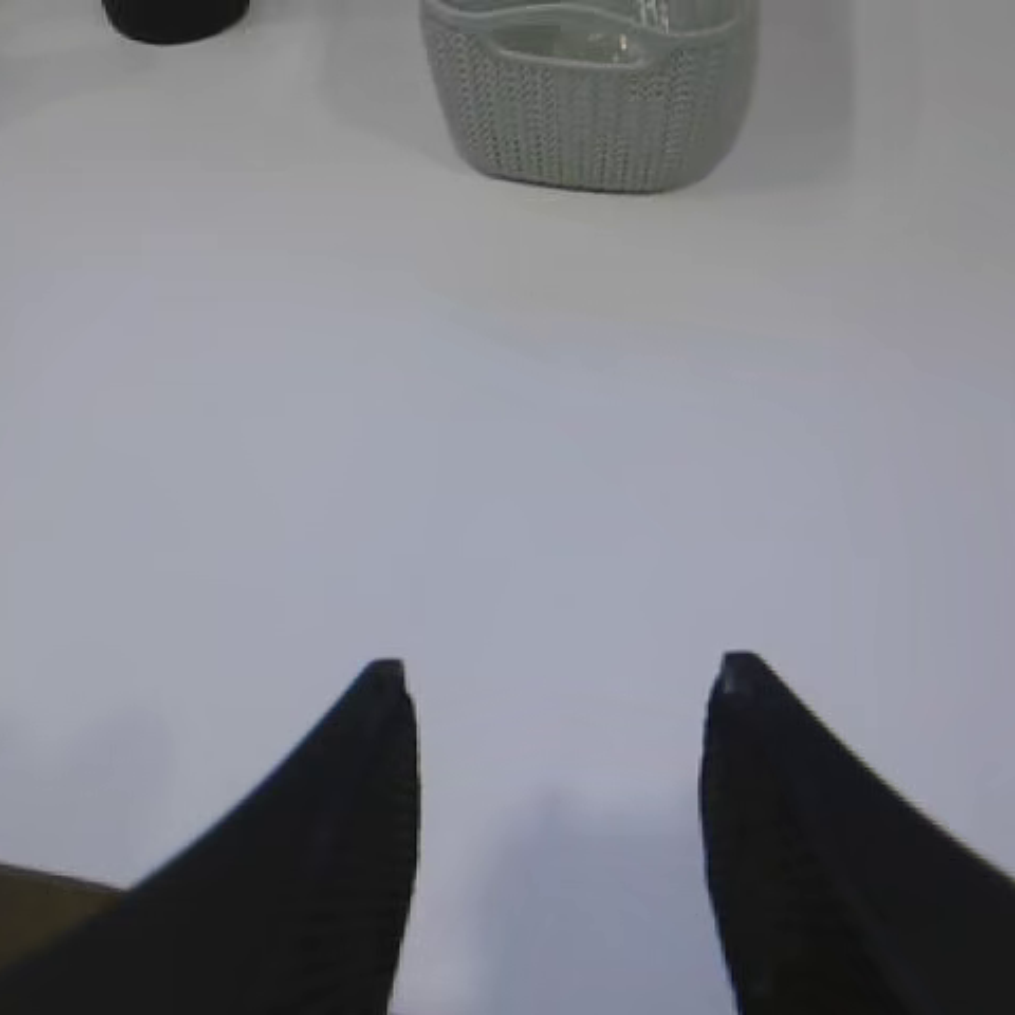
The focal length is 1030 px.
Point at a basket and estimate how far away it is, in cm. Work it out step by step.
Location: (599, 94)
Endpoints: (440, 96), (747, 96)
Span in pixels = 747 - 440 = 307 px
Actual span ≈ 14.1 cm
Distance from the camera = focal length * actual span / span in pixels = 1030 * 14.1 / 307 = 47.3 cm
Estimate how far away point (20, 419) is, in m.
0.417
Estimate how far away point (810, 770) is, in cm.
9.0
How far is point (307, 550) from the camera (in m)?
0.384
